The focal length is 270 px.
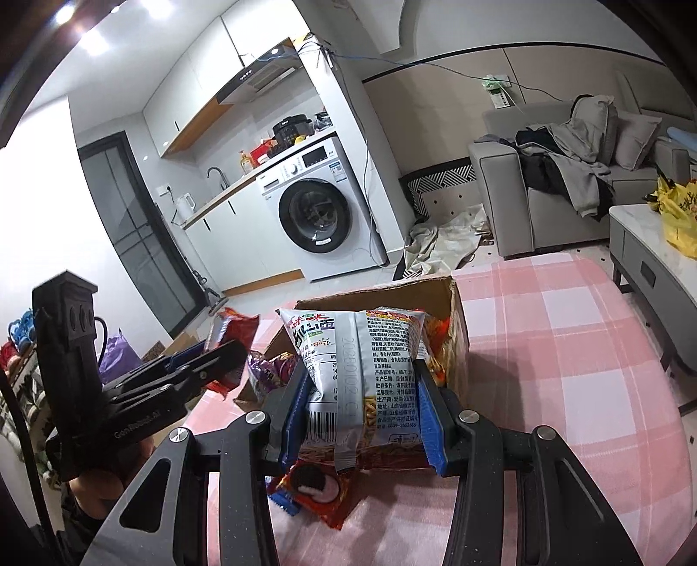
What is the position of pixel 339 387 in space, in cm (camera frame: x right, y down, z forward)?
(-0.9, 3.3, 10.1)

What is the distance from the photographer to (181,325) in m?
2.62

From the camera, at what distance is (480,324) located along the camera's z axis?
372mm

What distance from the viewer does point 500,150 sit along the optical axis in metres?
1.19

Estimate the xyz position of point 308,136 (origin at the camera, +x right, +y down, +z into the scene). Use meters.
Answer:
(-0.450, -1.439, 1.956)

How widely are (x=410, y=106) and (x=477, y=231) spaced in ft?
4.42

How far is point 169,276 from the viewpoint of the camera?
251.6 centimetres

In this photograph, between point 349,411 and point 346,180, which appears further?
point 346,180

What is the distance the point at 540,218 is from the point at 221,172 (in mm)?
3262

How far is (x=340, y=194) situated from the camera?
184.4 cm

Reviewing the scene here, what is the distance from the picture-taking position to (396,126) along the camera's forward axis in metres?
2.15

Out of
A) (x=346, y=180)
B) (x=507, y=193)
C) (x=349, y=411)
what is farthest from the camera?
(x=346, y=180)

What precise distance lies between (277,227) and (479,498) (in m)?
2.45

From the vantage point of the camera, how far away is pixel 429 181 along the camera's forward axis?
7.594 ft

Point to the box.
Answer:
[455, 331]

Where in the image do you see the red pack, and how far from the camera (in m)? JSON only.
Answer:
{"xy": [228, 328], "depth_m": 0.254}

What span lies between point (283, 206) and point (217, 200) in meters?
0.90

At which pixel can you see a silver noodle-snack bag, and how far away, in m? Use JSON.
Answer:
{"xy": [361, 370], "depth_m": 0.106}

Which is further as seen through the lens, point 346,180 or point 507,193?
point 346,180

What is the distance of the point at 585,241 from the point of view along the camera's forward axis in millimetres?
1172
